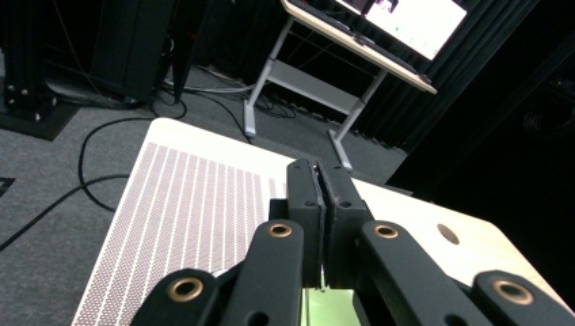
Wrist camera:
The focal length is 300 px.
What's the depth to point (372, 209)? 50 centimeters
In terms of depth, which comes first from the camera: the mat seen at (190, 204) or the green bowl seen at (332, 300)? the green bowl
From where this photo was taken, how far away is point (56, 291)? 77 centimeters
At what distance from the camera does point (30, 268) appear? 78 centimeters
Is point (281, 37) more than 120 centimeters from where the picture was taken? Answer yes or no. yes
